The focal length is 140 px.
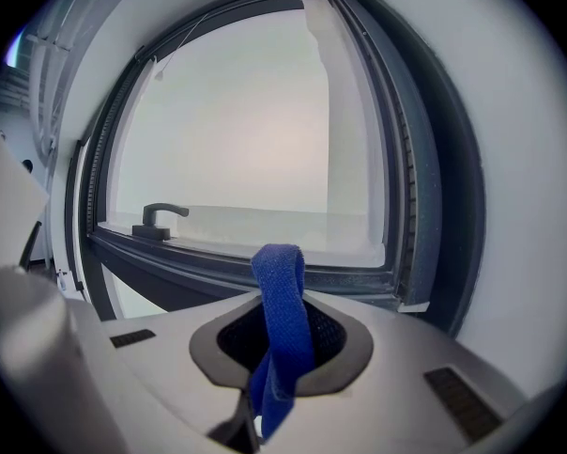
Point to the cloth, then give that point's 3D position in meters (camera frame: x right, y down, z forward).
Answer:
(280, 287), at (-0.002, 0.034, 0.077)

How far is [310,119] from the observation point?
168 mm

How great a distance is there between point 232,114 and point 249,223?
0.188 meters

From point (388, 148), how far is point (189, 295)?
0.278 metres

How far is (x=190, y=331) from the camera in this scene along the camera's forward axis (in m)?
0.052

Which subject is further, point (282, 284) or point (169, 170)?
point (169, 170)

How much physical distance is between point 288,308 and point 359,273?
0.084m

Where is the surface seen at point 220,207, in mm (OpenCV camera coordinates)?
(-98, -30, 206)

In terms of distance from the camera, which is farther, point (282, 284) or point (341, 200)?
point (341, 200)

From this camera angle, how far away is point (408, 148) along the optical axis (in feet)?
0.290

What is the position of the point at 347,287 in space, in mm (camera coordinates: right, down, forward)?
(58, 54, 115)

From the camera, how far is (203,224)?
0.215 meters

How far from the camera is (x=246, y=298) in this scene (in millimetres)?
91

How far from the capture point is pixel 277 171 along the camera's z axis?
184 millimetres

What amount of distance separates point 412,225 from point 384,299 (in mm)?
68

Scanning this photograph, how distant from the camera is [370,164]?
0.155 meters

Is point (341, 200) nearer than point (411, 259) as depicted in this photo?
No

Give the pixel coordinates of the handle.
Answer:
(152, 214)

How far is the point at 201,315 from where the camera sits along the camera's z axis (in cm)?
6.6
